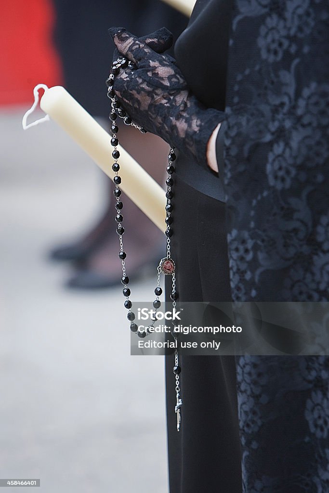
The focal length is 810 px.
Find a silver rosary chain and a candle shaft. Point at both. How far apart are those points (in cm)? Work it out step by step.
Silver rosary chain: pixel (168, 242), depth ≈ 78.8 cm
Candle shaft: pixel (104, 151), depth ≈ 78.3 cm
Offset in the image plane ≈ 10.7 cm
Depth offset = 78.8 - 78.3 = 0.5 cm
Total distance = √(offset in the image plane² + depth offset²) = √(10.7² + 0.5²) = 10.7 cm
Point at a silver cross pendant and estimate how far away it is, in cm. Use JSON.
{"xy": [178, 411], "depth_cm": 81.3}
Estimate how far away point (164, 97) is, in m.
0.65
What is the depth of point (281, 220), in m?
0.59
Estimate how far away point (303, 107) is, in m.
0.58
